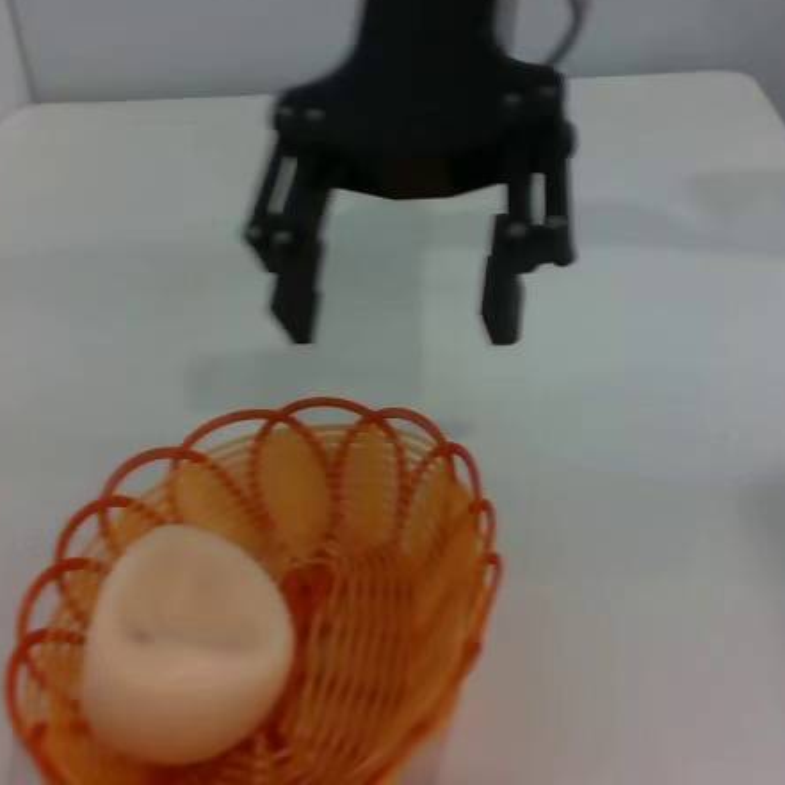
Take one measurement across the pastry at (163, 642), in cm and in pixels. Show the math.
Actual span ≈ 5.4 cm
Edges: (92, 619), (284, 683)
Apparent span = √((284 − 92)² + (683 − 619)²) = 202 px
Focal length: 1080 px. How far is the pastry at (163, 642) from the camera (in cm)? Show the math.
Depth = focal length × actual span ÷ apparent span = 1080 × 5.4 ÷ 202 = 28.9 cm
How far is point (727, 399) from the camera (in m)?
0.459
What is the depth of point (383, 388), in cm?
48.7
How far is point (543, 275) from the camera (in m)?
0.572
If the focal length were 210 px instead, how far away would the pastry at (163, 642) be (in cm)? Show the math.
Depth = focal length × actual span ÷ apparent span = 210 × 5.4 ÷ 202 = 5.6 cm
